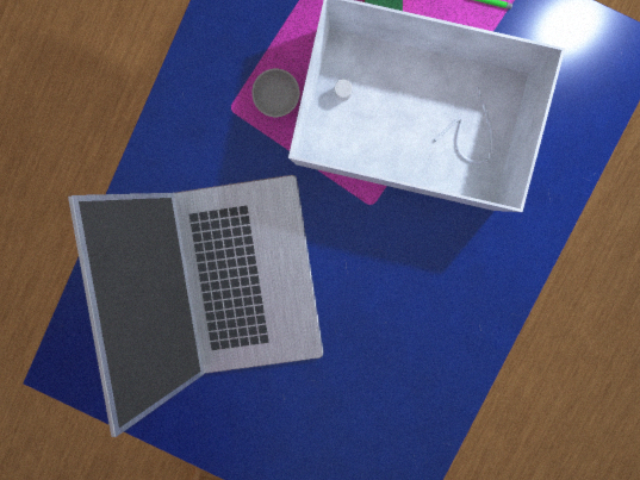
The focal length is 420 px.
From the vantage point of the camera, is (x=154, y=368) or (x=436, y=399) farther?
(x=436, y=399)

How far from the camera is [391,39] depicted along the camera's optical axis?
2.457 ft

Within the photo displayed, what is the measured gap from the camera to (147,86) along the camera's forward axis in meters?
1.683

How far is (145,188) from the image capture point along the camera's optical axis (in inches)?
31.90

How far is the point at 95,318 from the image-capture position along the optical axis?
0.613m

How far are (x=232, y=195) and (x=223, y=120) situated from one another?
142 millimetres

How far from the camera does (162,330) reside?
2.402 ft

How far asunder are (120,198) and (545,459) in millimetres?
1884

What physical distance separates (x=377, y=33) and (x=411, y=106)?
141 millimetres

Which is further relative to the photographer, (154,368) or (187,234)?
(187,234)

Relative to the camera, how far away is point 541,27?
29.37 inches

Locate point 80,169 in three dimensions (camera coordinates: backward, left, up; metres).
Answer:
(-1.727, 0.968, 0.286)

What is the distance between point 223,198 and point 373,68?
367 millimetres

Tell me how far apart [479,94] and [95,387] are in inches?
36.24

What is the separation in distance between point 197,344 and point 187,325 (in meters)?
0.047

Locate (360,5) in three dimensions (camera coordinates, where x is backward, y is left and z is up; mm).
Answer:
(-647, -63, 366)

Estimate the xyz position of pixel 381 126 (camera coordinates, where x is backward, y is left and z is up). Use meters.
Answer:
(-0.773, -0.115, 0.210)

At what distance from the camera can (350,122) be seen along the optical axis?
77.6 centimetres

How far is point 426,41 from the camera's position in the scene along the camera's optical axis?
0.719 metres

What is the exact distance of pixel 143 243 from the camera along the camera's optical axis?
712 mm
